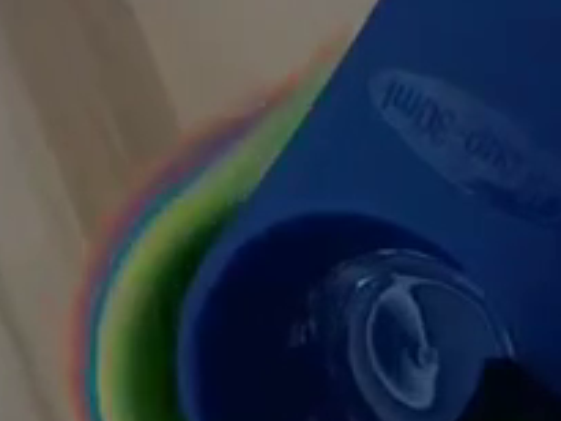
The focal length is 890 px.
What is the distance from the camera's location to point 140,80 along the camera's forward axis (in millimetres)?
201

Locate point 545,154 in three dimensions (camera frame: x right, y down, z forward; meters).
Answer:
(0.028, -0.006, 0.090)

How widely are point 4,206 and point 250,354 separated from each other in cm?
10.9

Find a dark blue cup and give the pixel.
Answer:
(431, 274)

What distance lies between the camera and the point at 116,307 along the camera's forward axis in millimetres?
128

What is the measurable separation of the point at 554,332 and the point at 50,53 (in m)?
0.143

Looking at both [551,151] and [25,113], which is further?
[25,113]

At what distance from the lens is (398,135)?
9.6cm

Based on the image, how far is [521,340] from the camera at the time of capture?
0.306 ft

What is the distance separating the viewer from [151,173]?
20.1cm

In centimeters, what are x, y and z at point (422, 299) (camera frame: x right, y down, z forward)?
(1.9, 1.2, 11.4)

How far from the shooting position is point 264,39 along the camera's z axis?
0.194m

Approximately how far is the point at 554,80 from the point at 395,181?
0.066ft

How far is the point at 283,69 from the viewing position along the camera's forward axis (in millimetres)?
193

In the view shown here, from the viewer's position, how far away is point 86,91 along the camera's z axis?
8.00 inches

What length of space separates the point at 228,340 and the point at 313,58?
0.300 feet
